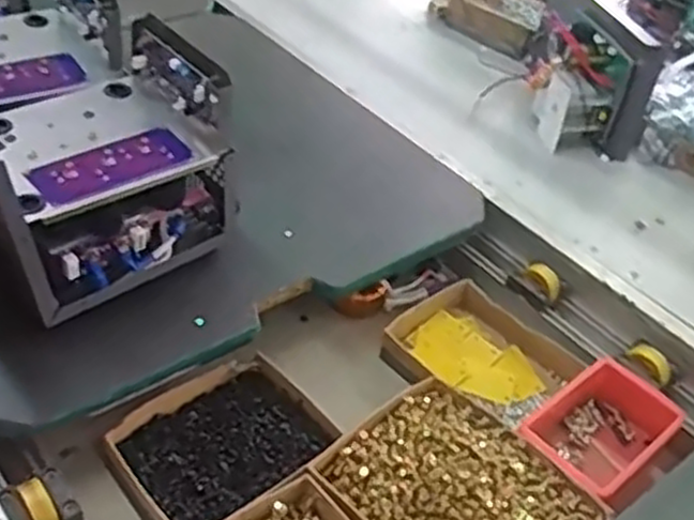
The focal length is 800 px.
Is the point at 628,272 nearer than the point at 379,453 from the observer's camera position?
No

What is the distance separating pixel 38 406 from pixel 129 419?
85 mm

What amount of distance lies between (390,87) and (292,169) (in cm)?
31.3

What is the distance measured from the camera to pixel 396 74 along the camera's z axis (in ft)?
3.90

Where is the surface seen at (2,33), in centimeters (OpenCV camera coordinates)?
(-36.3, -23.9, 84.3)

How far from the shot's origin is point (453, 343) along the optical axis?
847mm

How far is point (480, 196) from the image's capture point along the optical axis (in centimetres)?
92.0

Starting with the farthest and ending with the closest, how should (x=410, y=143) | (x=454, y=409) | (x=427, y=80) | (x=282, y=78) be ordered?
(x=427, y=80), (x=282, y=78), (x=410, y=143), (x=454, y=409)

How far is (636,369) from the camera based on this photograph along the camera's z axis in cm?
79.4

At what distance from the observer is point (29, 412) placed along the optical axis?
0.65m

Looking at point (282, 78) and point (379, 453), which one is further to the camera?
point (282, 78)

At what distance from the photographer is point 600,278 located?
86.3 cm

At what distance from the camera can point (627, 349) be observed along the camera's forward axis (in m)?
0.82

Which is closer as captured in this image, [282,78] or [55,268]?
[55,268]

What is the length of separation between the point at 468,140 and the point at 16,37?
1.849 feet

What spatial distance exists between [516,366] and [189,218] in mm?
373

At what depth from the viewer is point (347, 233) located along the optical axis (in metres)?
0.86

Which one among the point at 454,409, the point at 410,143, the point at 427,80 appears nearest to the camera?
the point at 454,409

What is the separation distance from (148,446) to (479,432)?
0.29 metres

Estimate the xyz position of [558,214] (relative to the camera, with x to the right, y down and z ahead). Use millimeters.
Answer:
(250, -54, 939)

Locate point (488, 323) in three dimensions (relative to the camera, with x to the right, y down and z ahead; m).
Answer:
(0.156, 0.070, 0.876)

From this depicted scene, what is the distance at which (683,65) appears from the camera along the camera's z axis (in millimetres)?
1108

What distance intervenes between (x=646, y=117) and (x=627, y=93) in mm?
57
